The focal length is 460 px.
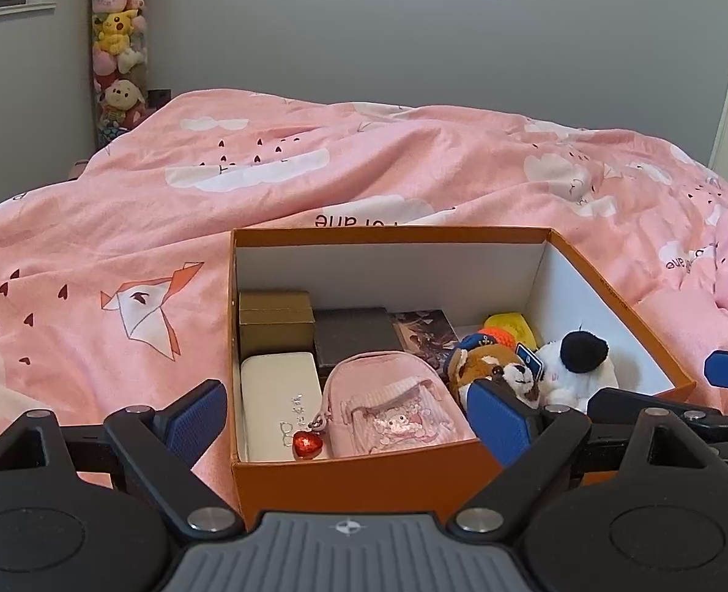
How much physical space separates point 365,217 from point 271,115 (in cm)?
53.0

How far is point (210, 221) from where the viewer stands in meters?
0.471

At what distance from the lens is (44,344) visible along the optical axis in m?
0.319

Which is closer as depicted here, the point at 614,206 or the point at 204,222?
the point at 204,222

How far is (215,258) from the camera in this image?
45.6 cm

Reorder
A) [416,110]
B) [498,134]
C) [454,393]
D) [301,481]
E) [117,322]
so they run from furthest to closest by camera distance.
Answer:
[416,110], [498,134], [117,322], [454,393], [301,481]

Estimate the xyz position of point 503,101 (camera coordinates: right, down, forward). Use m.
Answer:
(0.667, -0.909, 1.945)

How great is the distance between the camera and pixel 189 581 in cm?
4.8

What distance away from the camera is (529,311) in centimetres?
45.6

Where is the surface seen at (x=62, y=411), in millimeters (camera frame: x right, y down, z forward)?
(-211, 84, 264)

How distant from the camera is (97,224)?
44.0 cm

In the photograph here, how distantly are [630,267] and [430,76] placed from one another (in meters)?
1.653

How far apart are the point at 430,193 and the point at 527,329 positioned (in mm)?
228

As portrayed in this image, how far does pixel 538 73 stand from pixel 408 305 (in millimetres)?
1947

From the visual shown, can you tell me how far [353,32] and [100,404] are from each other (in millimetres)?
1951

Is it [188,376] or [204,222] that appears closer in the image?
[188,376]

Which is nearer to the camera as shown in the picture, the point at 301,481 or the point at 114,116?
the point at 301,481

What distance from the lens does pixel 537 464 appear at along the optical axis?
0.077 meters

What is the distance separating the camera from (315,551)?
0.184 ft

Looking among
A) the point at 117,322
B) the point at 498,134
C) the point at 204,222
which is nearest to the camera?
the point at 117,322

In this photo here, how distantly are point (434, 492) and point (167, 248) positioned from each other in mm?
357

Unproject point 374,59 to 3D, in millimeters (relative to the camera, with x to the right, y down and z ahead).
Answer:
(55, -1055, 1853)

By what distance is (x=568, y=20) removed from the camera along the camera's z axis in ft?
5.588
